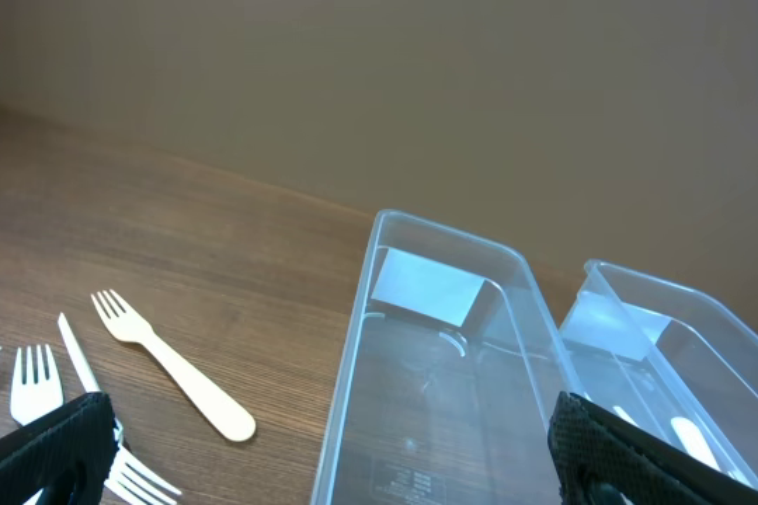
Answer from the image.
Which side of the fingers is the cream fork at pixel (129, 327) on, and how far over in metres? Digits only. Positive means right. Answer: -0.149
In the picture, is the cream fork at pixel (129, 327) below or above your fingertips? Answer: above
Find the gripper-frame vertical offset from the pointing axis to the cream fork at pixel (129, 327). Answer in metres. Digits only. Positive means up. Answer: -0.121
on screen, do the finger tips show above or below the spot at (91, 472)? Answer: above
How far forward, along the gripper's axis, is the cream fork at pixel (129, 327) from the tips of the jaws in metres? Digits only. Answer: 0.201
